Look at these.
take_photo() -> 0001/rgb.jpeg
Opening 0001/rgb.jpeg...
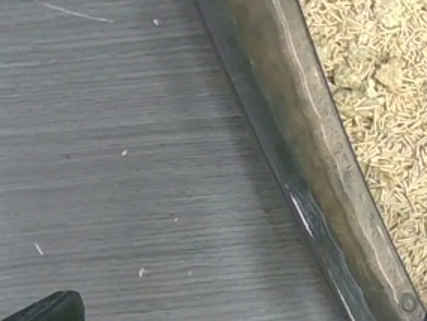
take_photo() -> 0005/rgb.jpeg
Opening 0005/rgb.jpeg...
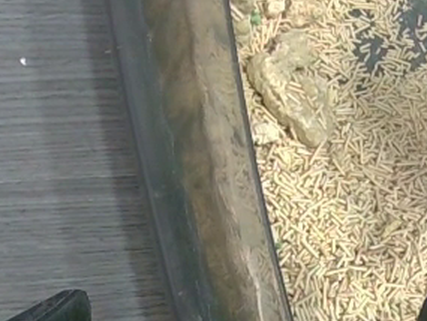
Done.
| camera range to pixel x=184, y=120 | 7 inches. |
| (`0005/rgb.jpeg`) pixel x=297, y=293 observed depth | 9 inches. |
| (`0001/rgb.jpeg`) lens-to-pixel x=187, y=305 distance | 12 inches. |
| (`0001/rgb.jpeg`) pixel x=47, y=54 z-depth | 13 inches. |
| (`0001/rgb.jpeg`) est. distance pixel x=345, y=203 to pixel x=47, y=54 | 7 inches. |
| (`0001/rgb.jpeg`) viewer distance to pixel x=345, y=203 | 9 inches. |
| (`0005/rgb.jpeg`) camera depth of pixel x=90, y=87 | 10 inches. |
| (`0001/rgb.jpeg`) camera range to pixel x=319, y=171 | 9 inches. |
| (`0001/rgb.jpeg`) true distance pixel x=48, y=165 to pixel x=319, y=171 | 6 inches. |
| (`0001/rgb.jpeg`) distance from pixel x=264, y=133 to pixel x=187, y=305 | 4 inches. |
